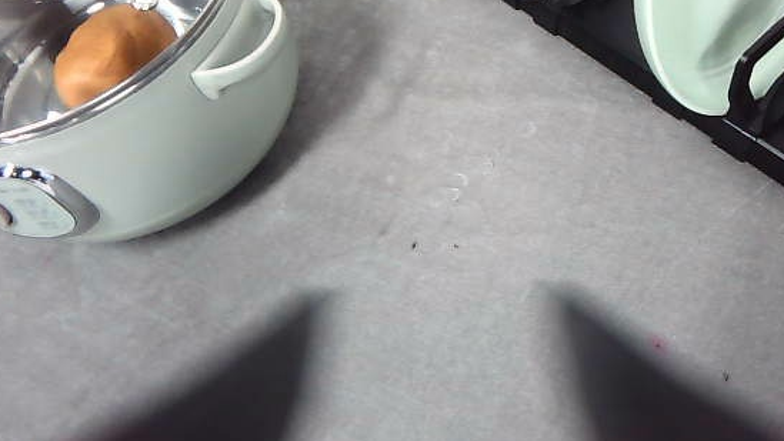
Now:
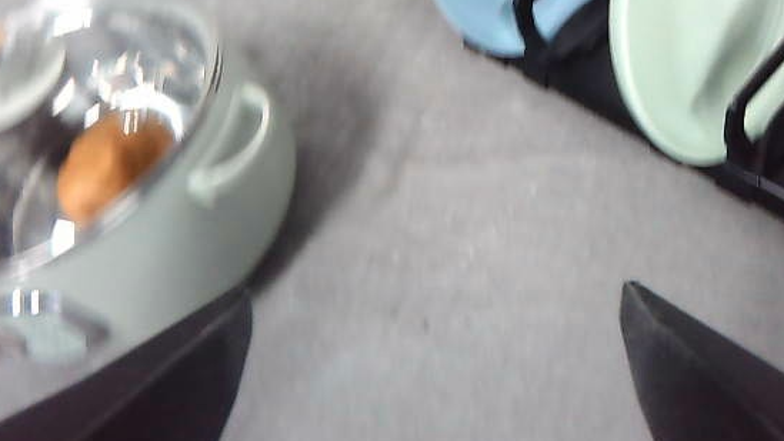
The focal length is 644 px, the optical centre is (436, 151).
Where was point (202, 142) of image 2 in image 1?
[210, 36]
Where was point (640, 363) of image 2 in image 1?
on the gripper
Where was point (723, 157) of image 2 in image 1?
[724, 113]
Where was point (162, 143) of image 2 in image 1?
[165, 41]
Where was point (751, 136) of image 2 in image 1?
[755, 94]
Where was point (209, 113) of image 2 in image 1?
[219, 8]
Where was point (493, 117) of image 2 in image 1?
[499, 56]
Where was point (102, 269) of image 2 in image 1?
[99, 148]
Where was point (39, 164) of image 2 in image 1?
[38, 46]
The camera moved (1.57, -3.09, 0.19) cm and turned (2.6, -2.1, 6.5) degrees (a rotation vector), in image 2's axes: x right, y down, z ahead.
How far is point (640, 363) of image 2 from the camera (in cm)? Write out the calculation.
In image 1: it moves with the camera, so can't triangulate
Depth ≈ 11.5 cm
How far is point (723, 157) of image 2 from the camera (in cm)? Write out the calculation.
In image 1: (724, 113)
Lens distortion: small
Without the rotation = (724, 113) rotated by (-2.6, 2.1, -6.5) degrees = (747, 108)
Shift in y = 108 − 157 = -49 px
Pixels from centre = 108 − 151 = -43 px
Depth = (focal length × move down − pixels from centre × move ahead) ÷ shift = (644 × (-3.09) − (-43) × 0.19) ÷ (-49) = (-1989.96 − (-8.17)) ÷ (-49) = -1981.79 ÷ (-49) = 40.4 cm
